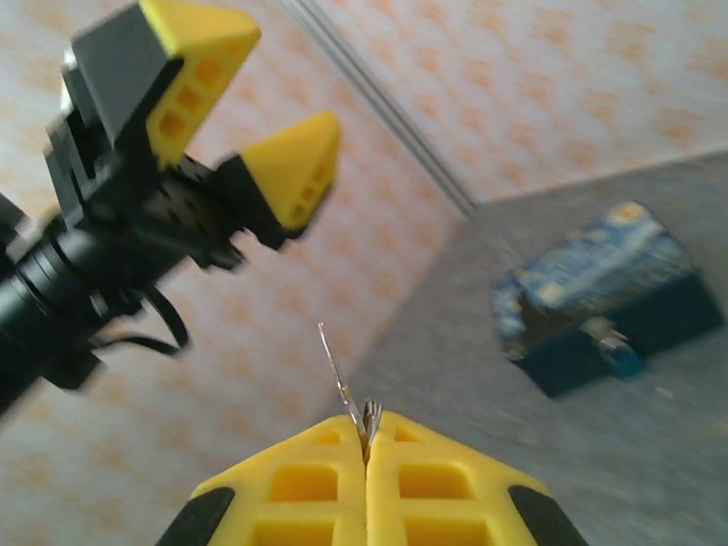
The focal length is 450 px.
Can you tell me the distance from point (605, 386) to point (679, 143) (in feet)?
1.188

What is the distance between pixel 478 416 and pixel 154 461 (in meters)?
0.514

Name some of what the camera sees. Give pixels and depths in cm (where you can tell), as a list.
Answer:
- padlock (615, 345): 38.2 cm
- blue swirl-print box (597, 283): 39.7 cm
- key (341, 381)

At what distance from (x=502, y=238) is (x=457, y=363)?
25.4 centimetres

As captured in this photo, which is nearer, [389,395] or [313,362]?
[389,395]

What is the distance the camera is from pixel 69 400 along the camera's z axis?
639 millimetres

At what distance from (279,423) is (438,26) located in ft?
2.296

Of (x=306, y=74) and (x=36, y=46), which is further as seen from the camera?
(x=306, y=74)

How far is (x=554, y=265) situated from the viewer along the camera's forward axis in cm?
45.8

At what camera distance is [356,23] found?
0.778m

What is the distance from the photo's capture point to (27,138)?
24.56 inches

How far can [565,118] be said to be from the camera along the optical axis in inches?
25.63

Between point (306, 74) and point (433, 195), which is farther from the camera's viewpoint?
point (433, 195)

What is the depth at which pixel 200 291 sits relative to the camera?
72.3 centimetres

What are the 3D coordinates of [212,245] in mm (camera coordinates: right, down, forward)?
(-73, -11, 207)

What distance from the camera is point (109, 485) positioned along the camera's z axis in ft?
2.165

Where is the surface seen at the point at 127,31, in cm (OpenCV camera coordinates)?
(-8.5, -8.4, 15.5)

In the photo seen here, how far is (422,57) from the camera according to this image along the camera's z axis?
741mm
